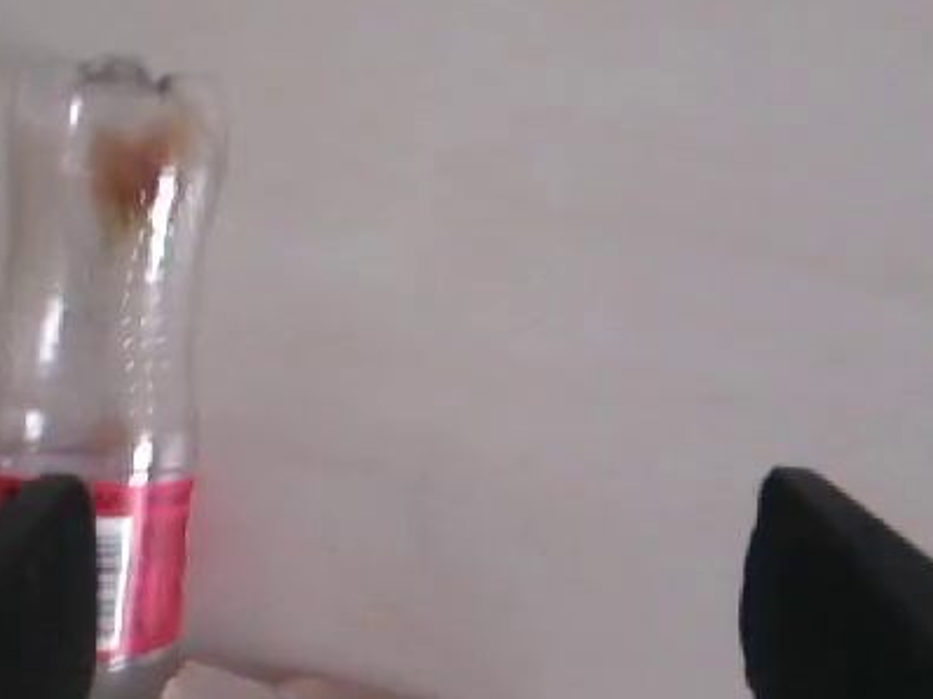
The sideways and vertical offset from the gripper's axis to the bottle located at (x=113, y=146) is 4 in left and 1 in down.
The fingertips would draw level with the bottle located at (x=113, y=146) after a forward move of 10 in.
